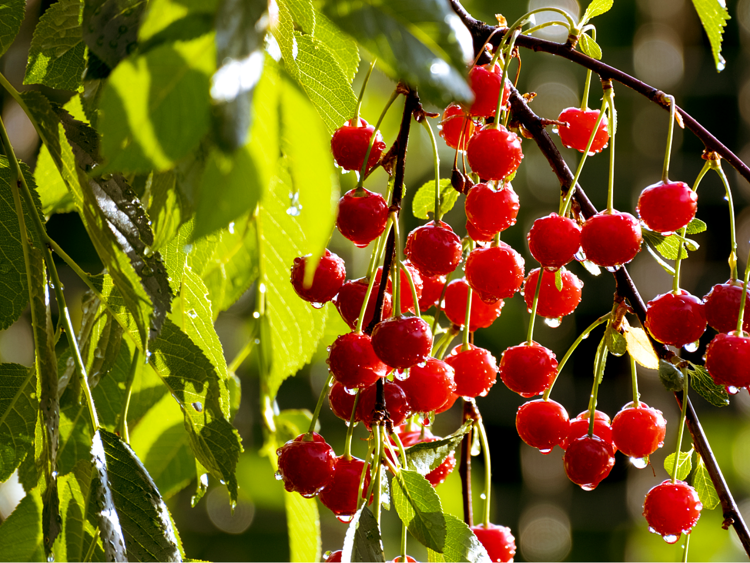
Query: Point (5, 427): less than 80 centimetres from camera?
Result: Yes
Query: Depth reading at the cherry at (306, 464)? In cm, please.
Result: 34
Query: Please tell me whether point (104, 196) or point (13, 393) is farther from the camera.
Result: point (13, 393)
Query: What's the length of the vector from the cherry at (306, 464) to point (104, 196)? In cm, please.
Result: 11
